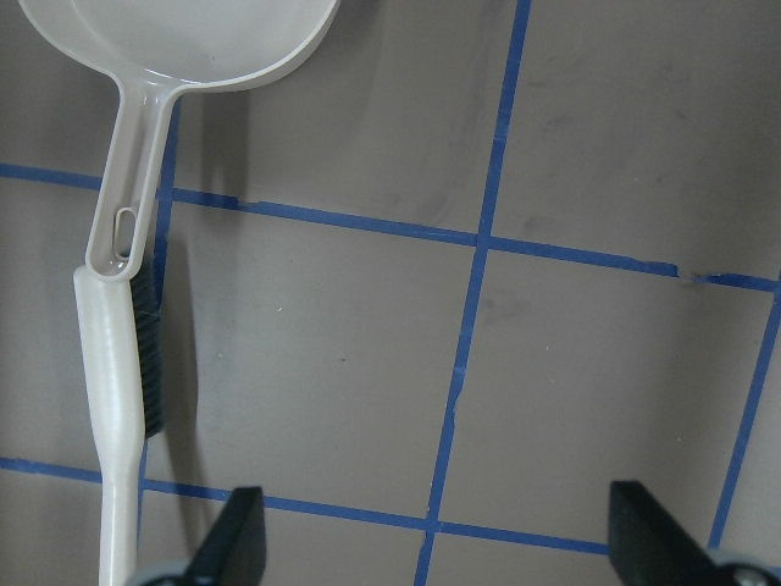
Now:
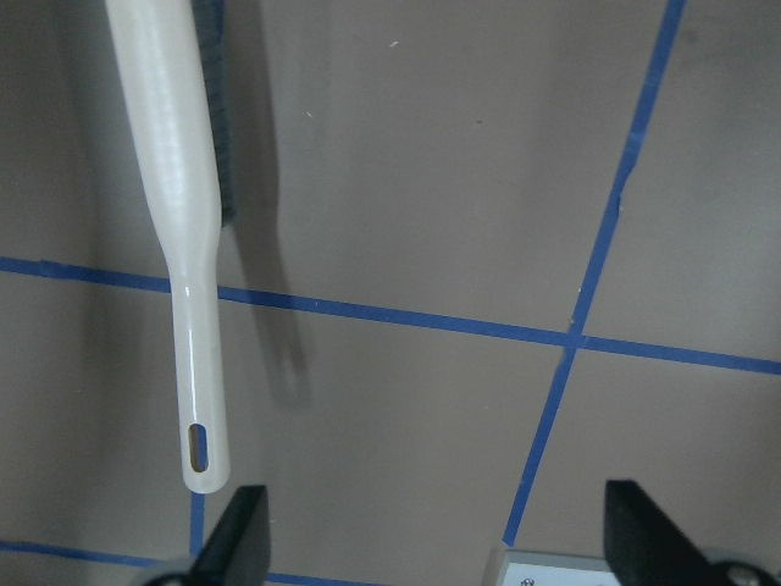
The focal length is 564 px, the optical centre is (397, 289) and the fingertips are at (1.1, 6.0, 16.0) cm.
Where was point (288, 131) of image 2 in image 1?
[205, 367]
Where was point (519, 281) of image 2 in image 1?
[383, 476]
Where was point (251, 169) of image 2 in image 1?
[177, 392]
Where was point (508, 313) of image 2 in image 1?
[376, 502]
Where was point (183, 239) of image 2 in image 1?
[114, 453]
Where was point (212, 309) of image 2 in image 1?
[131, 504]
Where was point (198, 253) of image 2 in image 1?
[124, 463]
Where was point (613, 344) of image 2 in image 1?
[465, 529]
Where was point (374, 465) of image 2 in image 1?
out of view
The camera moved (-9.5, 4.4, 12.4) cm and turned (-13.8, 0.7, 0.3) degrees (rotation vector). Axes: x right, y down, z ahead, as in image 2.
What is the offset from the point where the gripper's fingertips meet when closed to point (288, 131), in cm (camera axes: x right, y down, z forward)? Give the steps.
Match in image 1: (205, 367)
Lens distortion: small
Corrected for the turn = (205, 367) rotated by (13.8, -0.7, -0.3) degrees = (198, 232)
Disparity in y = 232 − 131 = 101 px
Pixels from centre = 232 − 289 = -57 px
Depth = (focal length × move down − pixels from centre × move ahead) ÷ disparity = (564 × 4.4 − (-57) × 12.4) ÷ 101 = (2481.6 − (-706.8)) ÷ 101 = 3188.4 ÷ 101 = 31.6 cm
Right of the camera = (x − centre x) × depth ÷ focal length = (288 − 397) × 31.6 ÷ 564 = -6.1 cm
Down from the camera = (y − centre y) × depth ÷ focal length = (131 − 289) × 31.6 ÷ 564 = -8.9 cm
Offset = (right, down, depth) − fingertips = (-6.1, -8.9, 31.6) − (1.1, 6.0, 16.0) = (-7.2, -14.9, 15.6) cm
Is that point where the fingertips would close? no
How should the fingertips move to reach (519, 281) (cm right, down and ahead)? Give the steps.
Match in image 1: (383, 476)
Lens distortion: small
Corrected for the turn = (383, 476) rotated by (13.8, -0.7, -0.3) degrees = (377, 334)
Disparity in x = 377 − 519 = -142 px
Pixels from centre = 377 − 397 = -20 px
Depth = (focal length × move right − pixels from centre × move ahead) ÷ disparity = (564 × (-9.5) − (-20) × 12.4) ÷ (-142) = (-5358 − (-248)) ÷ (-142) = -5110 ÷ (-142) = 36.0 cm
Right of the camera = (x − centre x) × depth ÷ focal length = (519 − 397) × 36.0 ÷ 564 = 7.8 cm
Down from the camera = (y − centre y) × depth ÷ focal length = (281 − 289) × 36.0 ÷ 564 = -0.5 cm
Offset = (right, down, depth) − fingertips = (7.8, -0.5, 36.0) − (1.1, 6.0, 16.0) = (6.7, -6.5, 20.0) cm
Is that point where the fingertips would close? no
